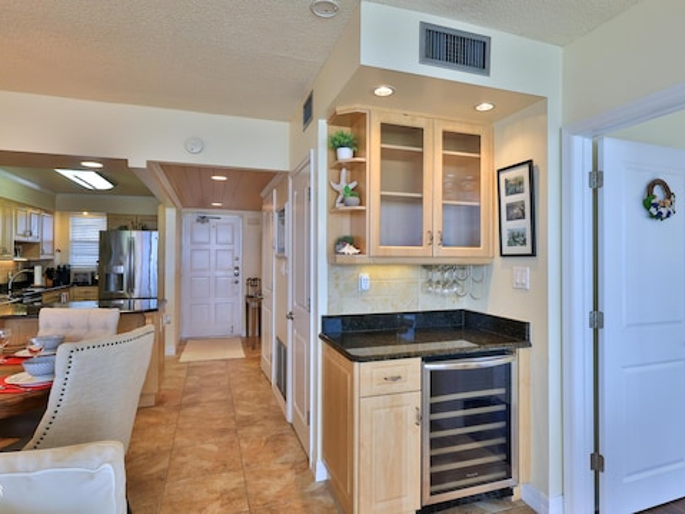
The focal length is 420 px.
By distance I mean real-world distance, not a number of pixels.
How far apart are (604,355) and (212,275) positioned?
20.5 ft

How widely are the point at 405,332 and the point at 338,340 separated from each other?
1.54ft

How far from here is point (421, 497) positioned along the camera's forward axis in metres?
2.11

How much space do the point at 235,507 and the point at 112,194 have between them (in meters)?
6.13

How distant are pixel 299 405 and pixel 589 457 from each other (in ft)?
6.26

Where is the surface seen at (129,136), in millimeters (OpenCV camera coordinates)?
(-1553, -880, 3154)

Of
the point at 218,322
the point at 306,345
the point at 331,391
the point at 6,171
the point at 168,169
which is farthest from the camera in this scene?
the point at 218,322

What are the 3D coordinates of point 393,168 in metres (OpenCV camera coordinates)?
(0.31, -0.53, 2.47)

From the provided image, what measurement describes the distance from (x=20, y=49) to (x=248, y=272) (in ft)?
17.1

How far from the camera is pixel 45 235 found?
6.55m

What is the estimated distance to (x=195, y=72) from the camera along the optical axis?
258 centimetres

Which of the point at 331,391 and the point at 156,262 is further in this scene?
the point at 156,262

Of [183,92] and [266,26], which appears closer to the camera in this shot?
[266,26]

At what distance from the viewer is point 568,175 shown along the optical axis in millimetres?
2133

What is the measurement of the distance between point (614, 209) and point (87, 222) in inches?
289

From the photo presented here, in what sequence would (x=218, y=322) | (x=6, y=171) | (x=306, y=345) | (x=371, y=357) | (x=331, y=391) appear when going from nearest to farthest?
(x=371, y=357)
(x=331, y=391)
(x=306, y=345)
(x=6, y=171)
(x=218, y=322)

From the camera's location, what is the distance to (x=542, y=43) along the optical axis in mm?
2140

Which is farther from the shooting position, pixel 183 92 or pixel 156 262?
pixel 156 262

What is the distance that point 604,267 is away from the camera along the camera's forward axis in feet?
6.91

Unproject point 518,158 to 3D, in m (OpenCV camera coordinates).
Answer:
(1.03, -0.57, 2.38)

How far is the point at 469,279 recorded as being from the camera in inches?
110

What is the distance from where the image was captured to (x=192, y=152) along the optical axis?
10.7 feet

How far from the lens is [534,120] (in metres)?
2.27
